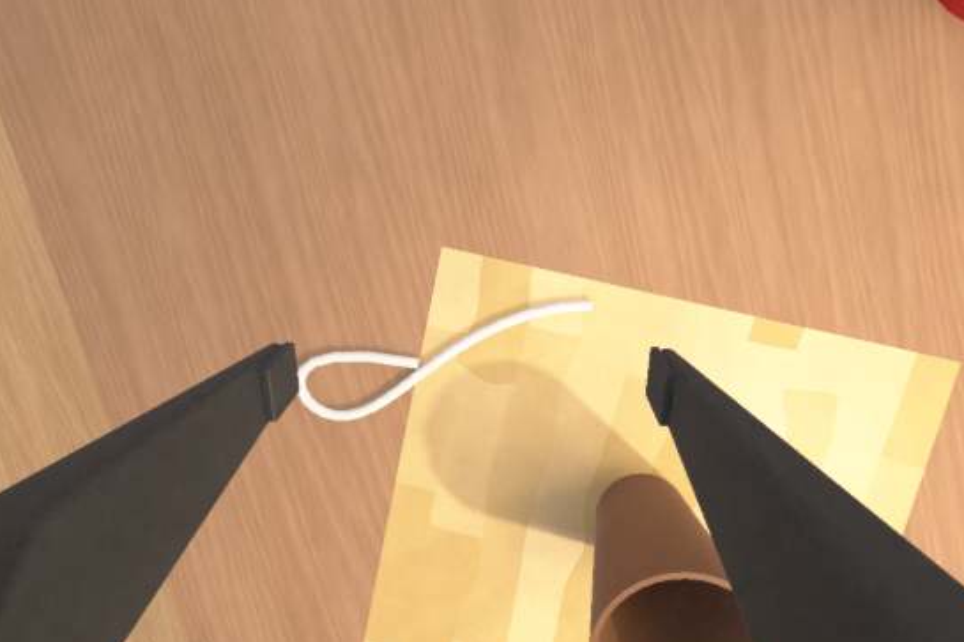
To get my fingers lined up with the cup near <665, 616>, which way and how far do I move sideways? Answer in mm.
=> 96 mm to the right.
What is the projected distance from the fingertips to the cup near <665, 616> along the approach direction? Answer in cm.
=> 10.1 cm.
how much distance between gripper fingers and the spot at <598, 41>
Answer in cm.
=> 24.0 cm.
